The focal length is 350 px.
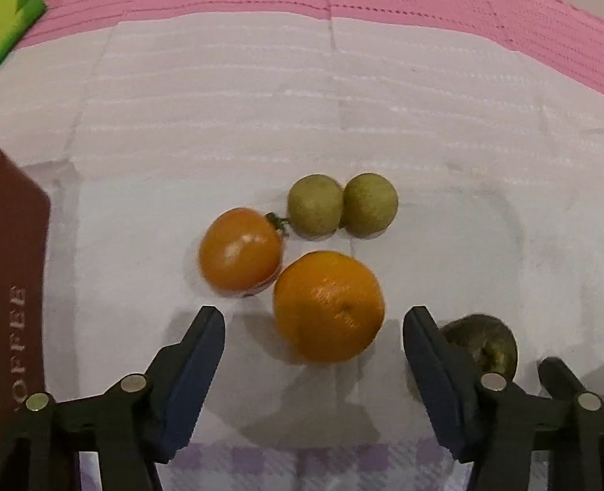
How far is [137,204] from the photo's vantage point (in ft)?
0.513

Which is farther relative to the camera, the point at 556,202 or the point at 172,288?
the point at 556,202

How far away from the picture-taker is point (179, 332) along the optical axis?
0.140m

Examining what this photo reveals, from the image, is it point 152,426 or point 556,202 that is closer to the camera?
point 152,426

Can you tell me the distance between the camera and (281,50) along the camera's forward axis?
0.628 ft

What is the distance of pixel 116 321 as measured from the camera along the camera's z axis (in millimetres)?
139

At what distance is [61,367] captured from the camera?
0.425 ft

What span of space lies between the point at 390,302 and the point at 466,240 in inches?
2.02

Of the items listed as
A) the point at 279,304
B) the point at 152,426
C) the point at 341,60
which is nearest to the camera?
the point at 152,426

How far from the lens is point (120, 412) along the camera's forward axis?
66 mm

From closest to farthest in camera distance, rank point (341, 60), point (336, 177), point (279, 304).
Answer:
point (279, 304) → point (336, 177) → point (341, 60)

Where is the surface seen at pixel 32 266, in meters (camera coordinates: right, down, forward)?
(-0.129, 0.013, 0.133)

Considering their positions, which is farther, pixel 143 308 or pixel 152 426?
pixel 143 308

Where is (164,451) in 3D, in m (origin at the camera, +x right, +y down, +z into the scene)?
(-0.031, 0.046, 0.065)

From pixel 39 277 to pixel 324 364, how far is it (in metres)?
0.141

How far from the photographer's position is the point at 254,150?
169 mm

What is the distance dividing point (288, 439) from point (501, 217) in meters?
0.150

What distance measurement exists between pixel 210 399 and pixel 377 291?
0.080m

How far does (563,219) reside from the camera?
168 mm

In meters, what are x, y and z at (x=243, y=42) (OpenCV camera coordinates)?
(-0.038, -0.126, 0.193)

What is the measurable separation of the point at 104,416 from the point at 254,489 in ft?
0.286

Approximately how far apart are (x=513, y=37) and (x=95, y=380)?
0.364 meters

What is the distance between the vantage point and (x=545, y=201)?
17.0 centimetres
